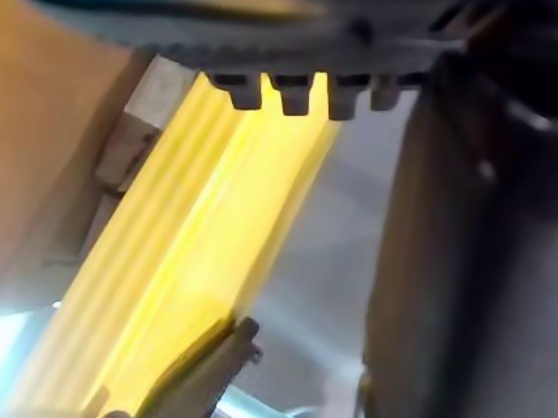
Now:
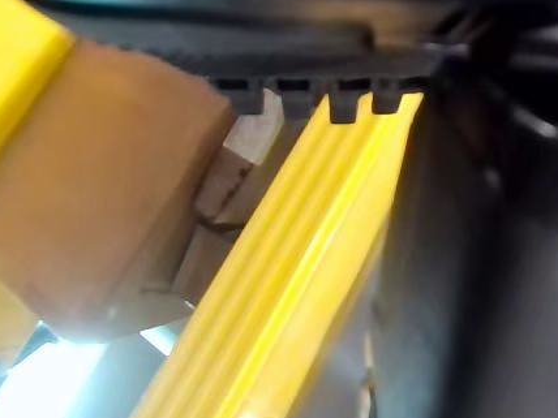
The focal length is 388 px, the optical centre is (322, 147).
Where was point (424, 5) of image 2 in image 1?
on the gripper
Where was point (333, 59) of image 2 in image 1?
on the gripper
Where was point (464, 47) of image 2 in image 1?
on the gripper
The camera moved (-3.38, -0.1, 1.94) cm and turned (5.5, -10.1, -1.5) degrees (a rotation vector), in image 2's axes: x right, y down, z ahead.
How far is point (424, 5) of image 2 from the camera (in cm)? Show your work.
Same point in image 1: it moves with the camera, so can't triangulate
Depth ≈ 4.9 cm
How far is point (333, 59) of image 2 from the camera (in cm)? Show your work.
Same point in image 1: it moves with the camera, so can't triangulate
Depth ≈ 6.9 cm
